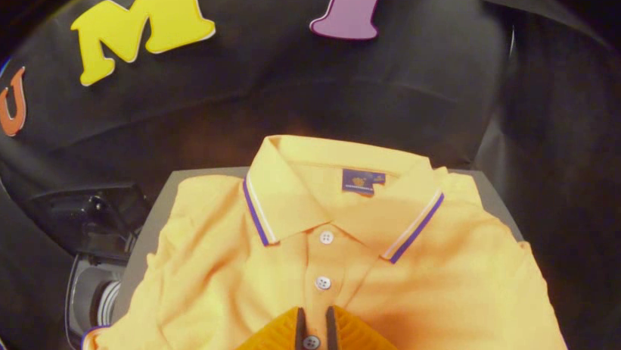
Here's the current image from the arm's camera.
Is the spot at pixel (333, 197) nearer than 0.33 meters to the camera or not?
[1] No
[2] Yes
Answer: [2] Yes
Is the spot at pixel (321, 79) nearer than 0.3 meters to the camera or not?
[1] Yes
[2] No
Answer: [2] No
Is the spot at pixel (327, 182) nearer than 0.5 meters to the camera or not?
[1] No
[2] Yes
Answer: [2] Yes
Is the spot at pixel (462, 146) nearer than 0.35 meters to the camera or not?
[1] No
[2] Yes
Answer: [1] No
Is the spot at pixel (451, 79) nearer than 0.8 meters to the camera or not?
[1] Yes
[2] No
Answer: [1] Yes
